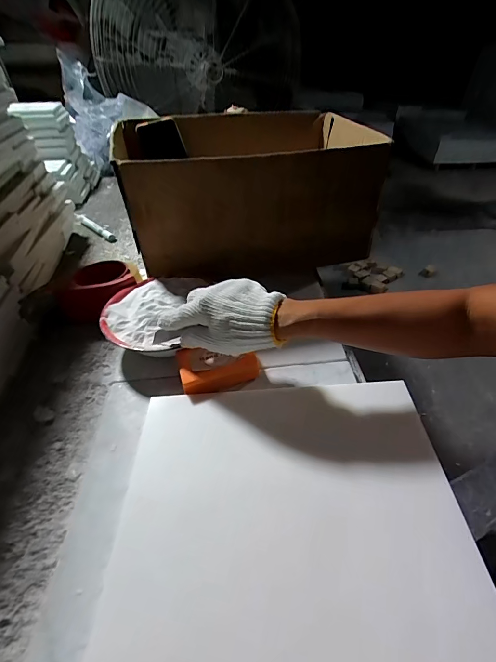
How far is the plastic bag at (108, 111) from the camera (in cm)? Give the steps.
Edges: (57, 48), (139, 119)
Physical size ≈ 30.9 cm
Size in the image = sqrt((139 - 57)^2 + (119 - 48)^2) = 108 px
Focal length ≈ 350 px
Depth = focal length * physical size / size in the image = 350 * 30.9 / 108 = 100.1 cm
